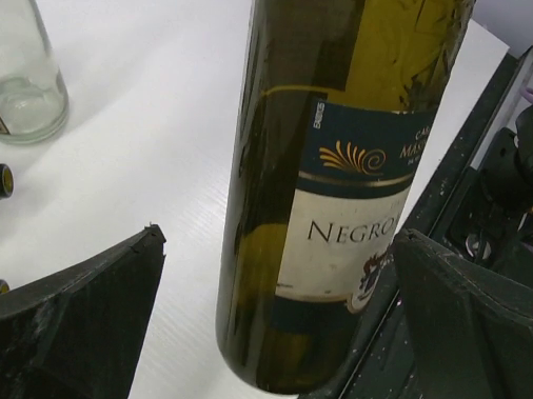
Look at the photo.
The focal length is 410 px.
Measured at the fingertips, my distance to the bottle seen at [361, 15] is 79 mm.
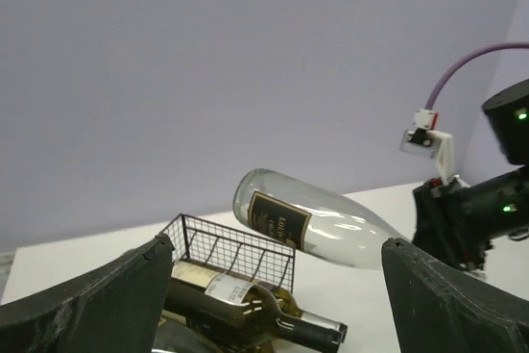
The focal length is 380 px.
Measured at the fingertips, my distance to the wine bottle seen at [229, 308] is 302 mm.
